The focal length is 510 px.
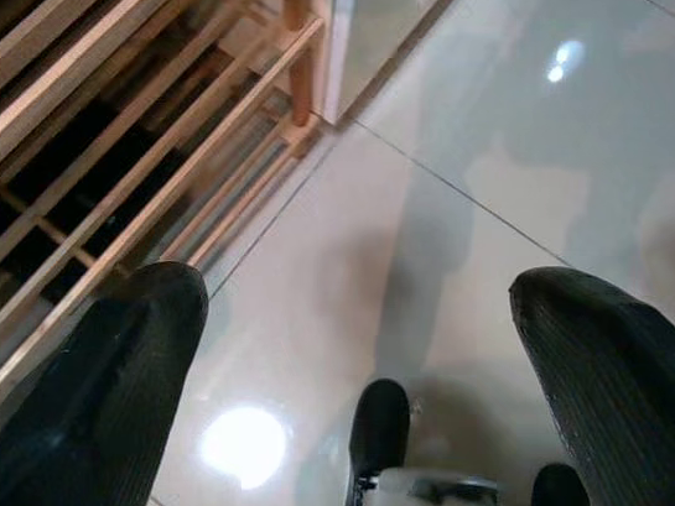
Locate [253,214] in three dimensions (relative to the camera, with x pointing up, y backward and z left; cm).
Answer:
(5.2, -68.2, 11.5)

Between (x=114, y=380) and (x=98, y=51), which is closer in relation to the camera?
(x=114, y=380)

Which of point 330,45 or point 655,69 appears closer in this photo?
point 330,45

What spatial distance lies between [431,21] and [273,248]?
16.79 inches

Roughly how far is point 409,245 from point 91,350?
2.097 ft

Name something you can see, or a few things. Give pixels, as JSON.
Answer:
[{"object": "glossy tiled floor", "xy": [517, 139]}]

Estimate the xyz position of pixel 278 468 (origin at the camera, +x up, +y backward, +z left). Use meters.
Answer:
(-0.267, -0.632, 0.074)

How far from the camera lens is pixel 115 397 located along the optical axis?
0.062 metres

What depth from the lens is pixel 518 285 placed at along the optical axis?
104 millimetres

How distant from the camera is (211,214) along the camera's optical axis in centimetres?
63.8

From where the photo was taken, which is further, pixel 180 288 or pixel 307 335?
pixel 307 335

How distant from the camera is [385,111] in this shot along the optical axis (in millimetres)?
725

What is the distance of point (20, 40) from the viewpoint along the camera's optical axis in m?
0.212

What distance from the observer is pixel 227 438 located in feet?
2.082

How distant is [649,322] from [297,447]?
0.618 metres

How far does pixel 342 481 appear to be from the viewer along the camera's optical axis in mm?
631

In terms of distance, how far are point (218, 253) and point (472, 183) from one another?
36.5 centimetres

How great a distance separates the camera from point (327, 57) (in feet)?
1.664
